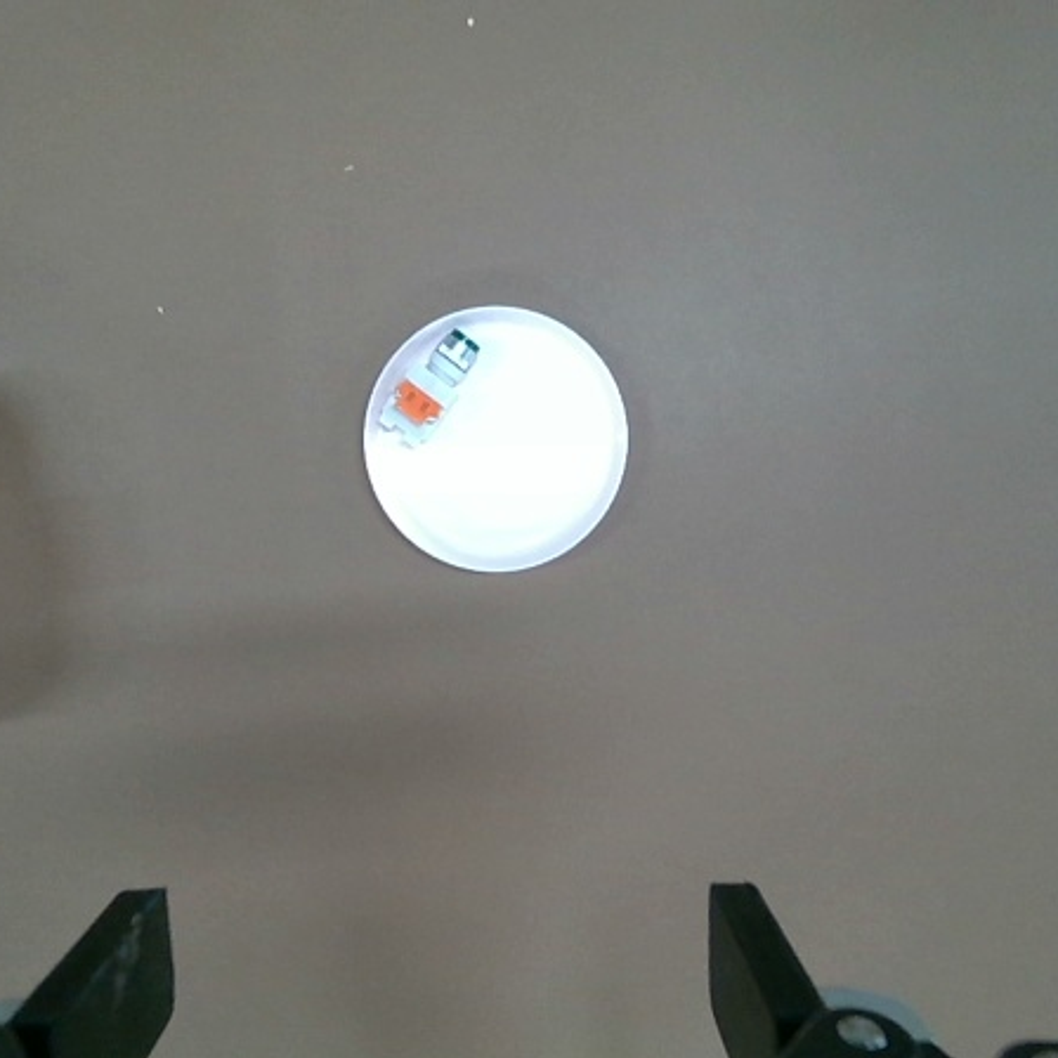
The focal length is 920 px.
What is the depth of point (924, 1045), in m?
0.106
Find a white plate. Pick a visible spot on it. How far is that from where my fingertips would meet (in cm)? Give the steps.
Where the fingertips would meet: at (441, 903), depth ~ 16.4 cm
White plate: at (513, 478), depth ~ 65.7 cm
Forward = object depth - fingertip depth = 65.7 - 16.4 = 49.3 cm
Right of the fingertips ~ 1.9 cm
Down from the fingertips ~ -12.6 cm
Distance = sqrt(forward**2 + right**2 + down**2) = sqrt(49.3**2 + 1.9**2 + (-12.6)**2) = 50.9 cm
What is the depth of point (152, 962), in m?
0.143
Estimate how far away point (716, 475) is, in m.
0.658
